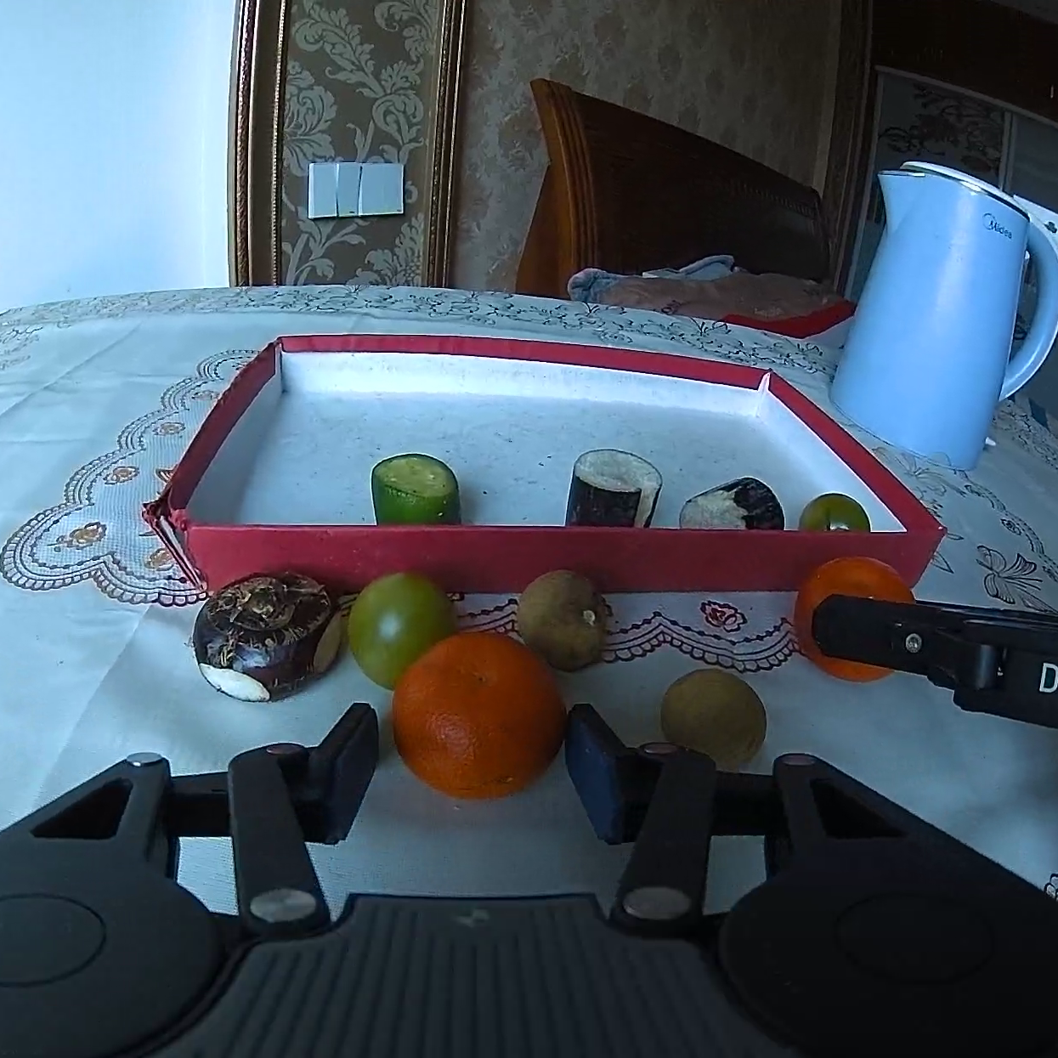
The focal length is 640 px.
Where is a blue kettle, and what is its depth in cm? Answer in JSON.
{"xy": [925, 370], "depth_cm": 37.6}
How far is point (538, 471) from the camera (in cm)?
30.1
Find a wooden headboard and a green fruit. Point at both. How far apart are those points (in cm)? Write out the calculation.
Wooden headboard: pixel (636, 193), depth ≈ 121.4 cm
Green fruit: pixel (400, 615), depth ≈ 17.2 cm
Difference across the image ≈ 93.0 cm
Depth difference = 121.4 - 17.2 = 104.2 cm
Distance = sqrt(difference across the image^2 + depth difference^2) = sqrt(93.0^2 + 104.2^2) = 139.7 cm
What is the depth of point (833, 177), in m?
2.129
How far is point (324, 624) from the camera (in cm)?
17.7
